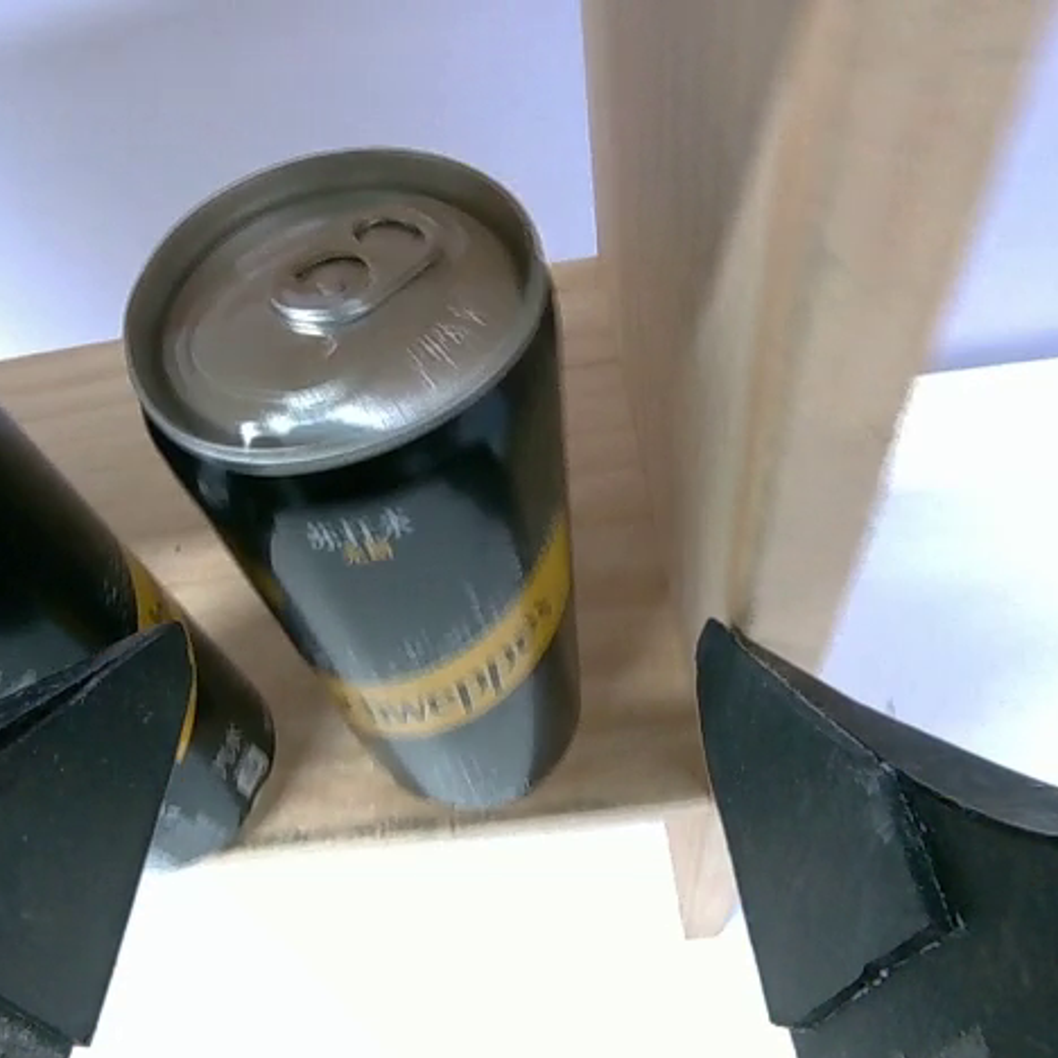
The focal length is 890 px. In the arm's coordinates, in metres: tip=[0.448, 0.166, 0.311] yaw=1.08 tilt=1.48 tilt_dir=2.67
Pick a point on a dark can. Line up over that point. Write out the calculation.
Dark can: pixel (344, 322)
Going straight down, the gripper lands at: (439, 648)
Error right in the image ≈ 0.002 m
Error up in the image ≈ 0.013 m
Image right, in the arm's axes = (cos(yaw), sin(yaw)) = (cos(1.08), sin(1.08)) = (0.471, 0.882)
Image up, in the arm's axes = (-sin(yaw), cos(yaw)) = (-0.882, 0.471)
Move = error right × image right + error up × image up = 0.002 × (0.471, 0.882) + 0.013 × (-0.882, 0.471) = (-0.011, 0.008) m
New position = tip + move = (0.448, 0.166) + (-0.011, 0.008) = (0.437, 0.174) m
Distance to move = √((-0.011)² + 0.008²) = 0.014 m
Already lined up (within 0.02 m)? 0.014 < 0.02, so yes
